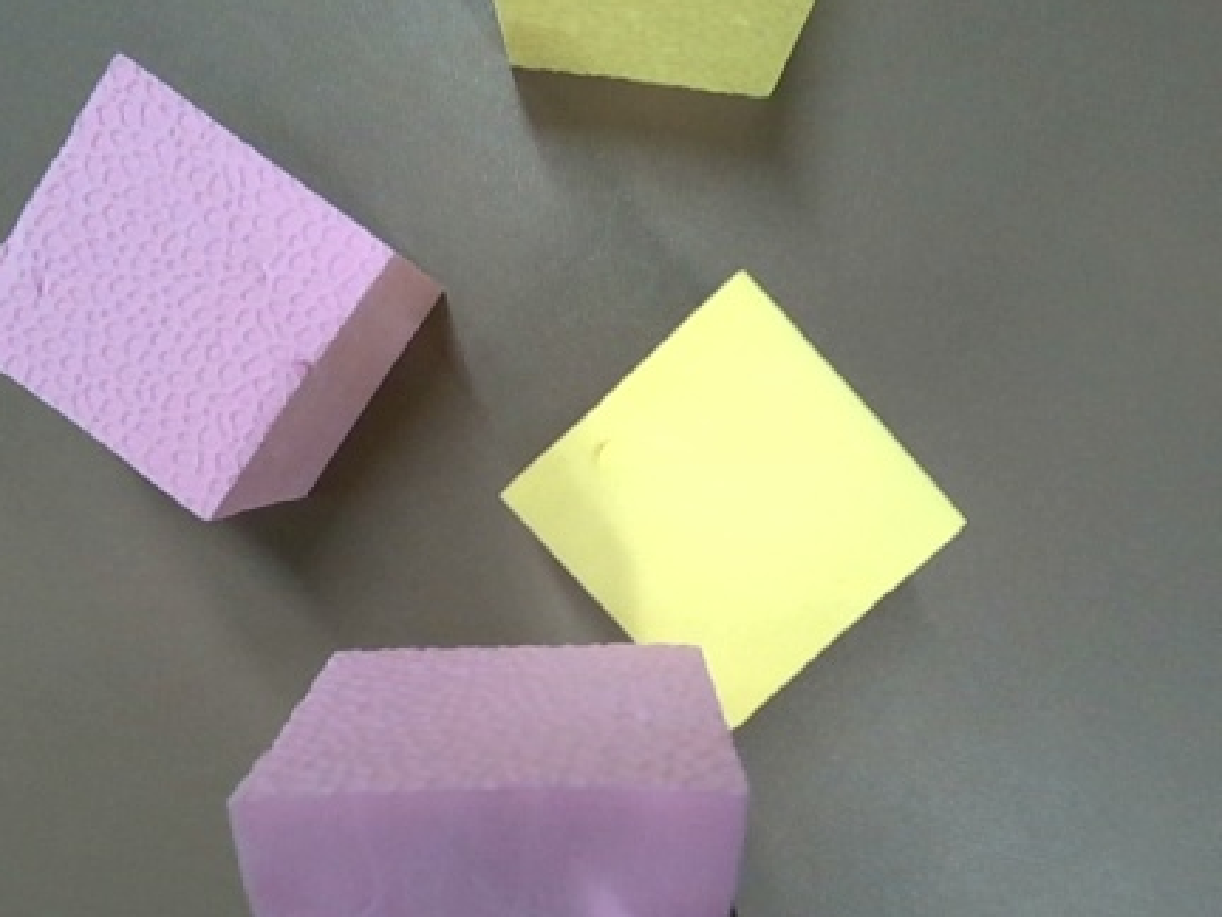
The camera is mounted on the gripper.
**Question:** If the image were flipped vertically, which would be further left, the yellow block near (731, 499) or the pink block near (179, 298)?
**Answer:** the pink block

**Question:** If the image is covered over from the bottom upward, is the pink block near (179, 298) hidden before the yellow block near (731, 499)?
**Answer:** no

**Question:** Picture this frame reflected across its vertical center line. On which side of the yellow block near (731, 499), left or right, does the pink block near (179, 298) land?
**Answer:** right

